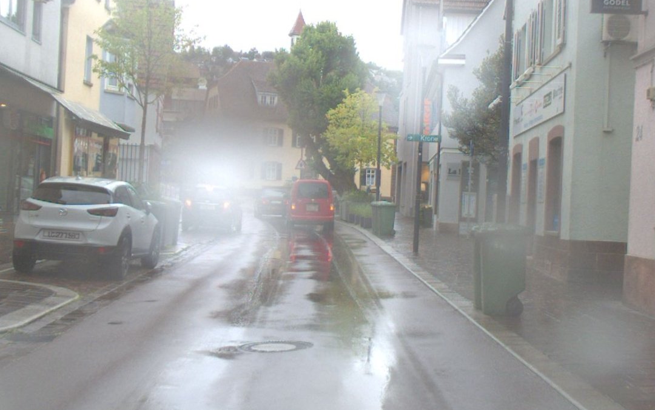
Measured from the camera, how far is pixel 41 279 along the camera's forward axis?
15013 mm

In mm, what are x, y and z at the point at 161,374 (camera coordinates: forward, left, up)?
(7967, 1340, -1302)

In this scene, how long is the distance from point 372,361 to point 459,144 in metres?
29.3

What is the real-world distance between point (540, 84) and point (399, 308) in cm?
1035

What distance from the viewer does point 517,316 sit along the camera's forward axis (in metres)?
12.1

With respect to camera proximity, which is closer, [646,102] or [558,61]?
[646,102]

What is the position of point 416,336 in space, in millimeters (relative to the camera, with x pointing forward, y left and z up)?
(10523, -963, -1336)

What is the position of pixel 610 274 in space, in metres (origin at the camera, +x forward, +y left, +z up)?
(17.22, -4.99, -1.17)

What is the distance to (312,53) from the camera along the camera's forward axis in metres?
54.3

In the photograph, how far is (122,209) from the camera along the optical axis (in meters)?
15.6

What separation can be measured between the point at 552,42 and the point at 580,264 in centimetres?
556

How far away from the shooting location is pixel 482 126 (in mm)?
32967

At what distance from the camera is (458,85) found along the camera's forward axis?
3760 cm

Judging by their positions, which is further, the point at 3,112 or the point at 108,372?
the point at 3,112

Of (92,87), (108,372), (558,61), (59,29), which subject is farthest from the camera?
(92,87)

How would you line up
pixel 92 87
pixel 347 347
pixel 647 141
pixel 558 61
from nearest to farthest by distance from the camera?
pixel 347 347 → pixel 647 141 → pixel 558 61 → pixel 92 87

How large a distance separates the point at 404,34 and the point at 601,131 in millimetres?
46739

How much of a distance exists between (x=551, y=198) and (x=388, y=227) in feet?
47.4

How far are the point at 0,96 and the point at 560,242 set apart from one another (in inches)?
536

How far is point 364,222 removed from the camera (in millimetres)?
40790

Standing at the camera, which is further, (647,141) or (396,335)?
(647,141)

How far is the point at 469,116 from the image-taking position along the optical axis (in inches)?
1304

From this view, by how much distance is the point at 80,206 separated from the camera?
15252mm
